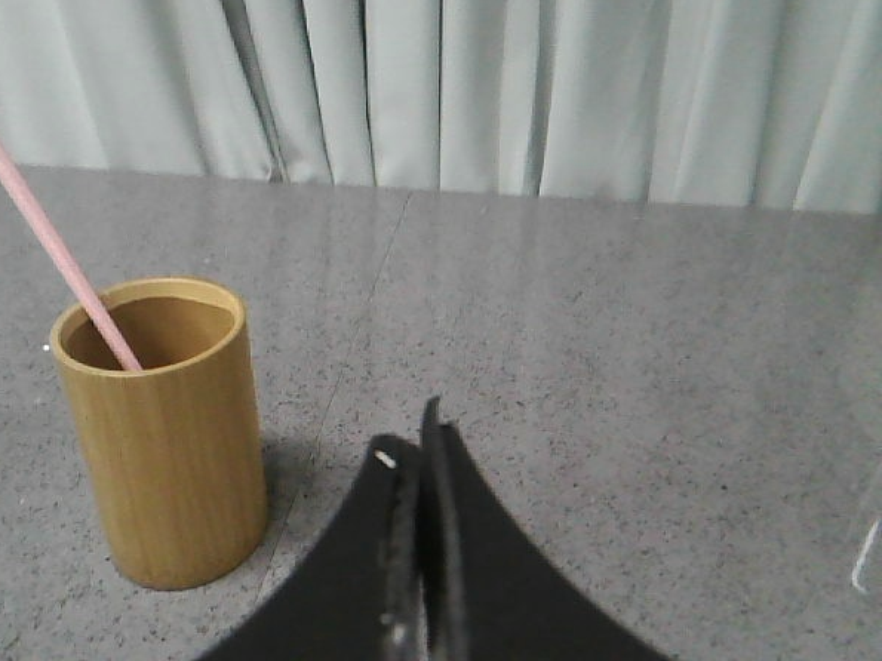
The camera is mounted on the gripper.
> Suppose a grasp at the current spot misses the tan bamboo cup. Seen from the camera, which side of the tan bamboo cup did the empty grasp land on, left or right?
Right
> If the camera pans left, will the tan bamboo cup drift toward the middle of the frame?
Yes
